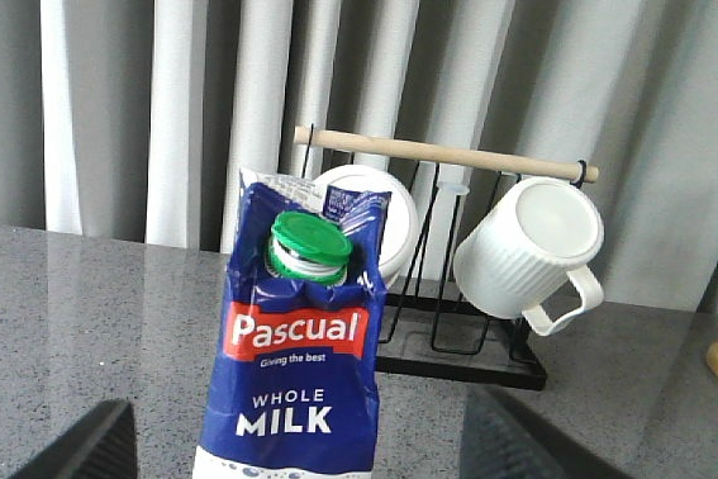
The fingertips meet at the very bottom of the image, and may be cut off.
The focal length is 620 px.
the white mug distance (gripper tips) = 0.36 m
